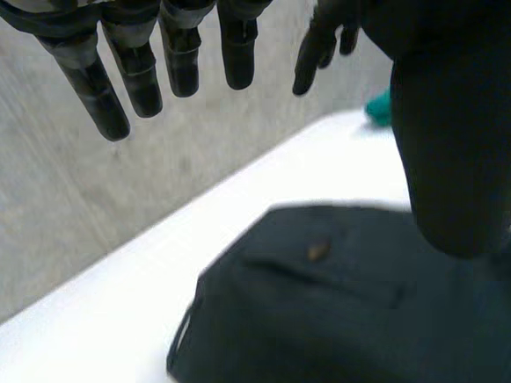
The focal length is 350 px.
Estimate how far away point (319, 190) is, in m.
0.511
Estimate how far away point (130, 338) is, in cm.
36.3
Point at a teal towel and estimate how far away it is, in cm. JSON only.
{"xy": [377, 109], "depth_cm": 63.0}
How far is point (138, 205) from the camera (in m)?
0.664
